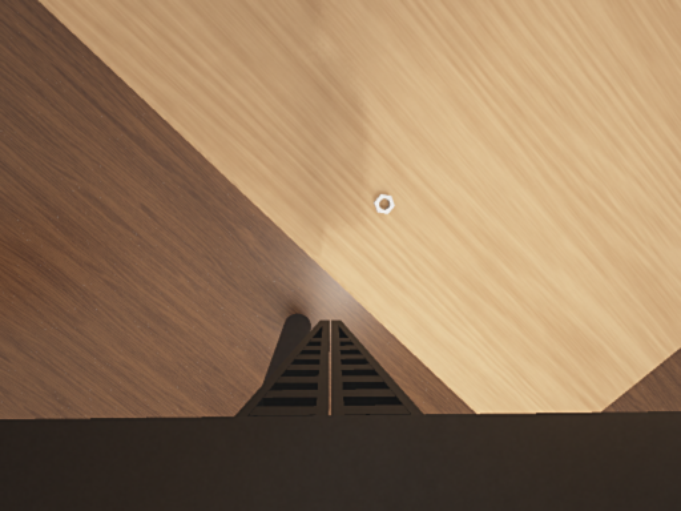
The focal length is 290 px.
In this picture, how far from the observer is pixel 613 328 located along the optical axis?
184 millimetres

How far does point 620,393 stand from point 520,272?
114 millimetres

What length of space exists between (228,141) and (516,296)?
0.19m

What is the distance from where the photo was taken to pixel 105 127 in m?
0.83

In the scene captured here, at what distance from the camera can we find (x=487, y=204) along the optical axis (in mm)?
166

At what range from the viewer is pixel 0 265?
0.89 m

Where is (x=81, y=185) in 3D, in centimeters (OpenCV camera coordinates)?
(-75.8, -20.5, 85.8)

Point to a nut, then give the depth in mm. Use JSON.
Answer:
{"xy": [390, 204], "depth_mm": 159}

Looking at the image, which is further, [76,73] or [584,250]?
[76,73]

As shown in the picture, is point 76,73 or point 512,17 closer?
point 512,17

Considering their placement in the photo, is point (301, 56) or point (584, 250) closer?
point (301, 56)

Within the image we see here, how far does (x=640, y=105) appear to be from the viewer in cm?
15.9

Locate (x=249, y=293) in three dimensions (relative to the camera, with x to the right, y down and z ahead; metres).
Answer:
(-0.292, 0.122, 0.940)

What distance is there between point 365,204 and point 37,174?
1141 mm

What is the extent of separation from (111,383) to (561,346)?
1264 millimetres

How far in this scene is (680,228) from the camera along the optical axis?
6.83 inches

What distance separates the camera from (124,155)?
847 millimetres

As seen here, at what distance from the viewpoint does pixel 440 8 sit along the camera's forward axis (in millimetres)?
147
